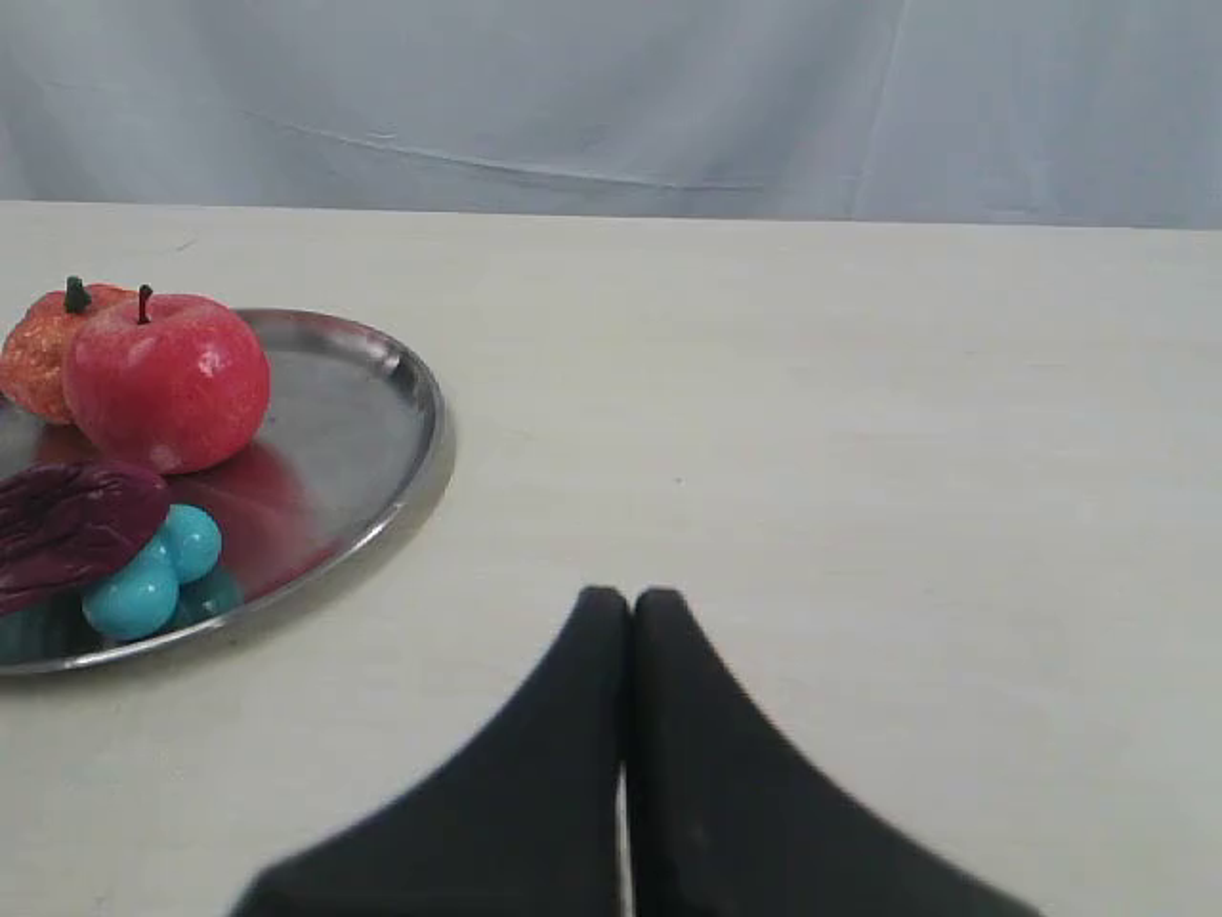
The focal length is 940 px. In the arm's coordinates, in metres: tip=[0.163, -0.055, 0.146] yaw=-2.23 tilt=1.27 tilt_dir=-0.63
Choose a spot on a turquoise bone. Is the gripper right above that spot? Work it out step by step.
Turquoise bone: at (153, 575)
Spot straight below the gripper: below the picture
Gap right in the picture ≈ -0.176 m
Gap up in the picture ≈ 0.167 m
Picture right, in the arm's axes = (cos(yaw), sin(yaw)) = (cos(-2.23), sin(-2.23)) = (-0.612, -0.790)
Picture up, in the arm's axes = (-sin(yaw), cos(yaw)) = (0.790, -0.612)
Move = gap right × picture right + gap up × picture up = -0.176 × (-0.612, -0.790) + 0.167 × (0.790, -0.612) = (0.240, 0.037) m
Target = tip + move = (0.163, -0.055) + (0.240, 0.037) = (0.403, -0.018) m
Distance to move = √(0.240² + 0.037²) = 0.243 m
Lined up (within 0.02 m)? 0.243 ≥ 0.02, so no
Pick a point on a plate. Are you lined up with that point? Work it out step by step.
Plate: at (371, 411)
Spot straight below the gripper: below the picture
Gap right in the picture ≈ -0.130 m
Gap up in the picture ≈ 0.302 m
Picture right, in the arm's axes = (cos(yaw), sin(yaw)) = (cos(-2.23), sin(-2.23)) = (-0.612, -0.790)
Picture up, in the arm's axes = (-sin(yaw), cos(yaw)) = (0.790, -0.612)
Move = gap right × picture right + gap up × picture up = -0.130 × (-0.612, -0.790) + 0.302 × (0.790, -0.612) = (0.318, -0.082) m
Target = tip + move = (0.163, -0.055) + (0.318, -0.082) = (0.481, -0.137) m
Distance to move = √(0.318² + (-0.082)²) = 0.328 m
Lined up (within 0.02 m)? 0.328 ≥ 0.02, so no
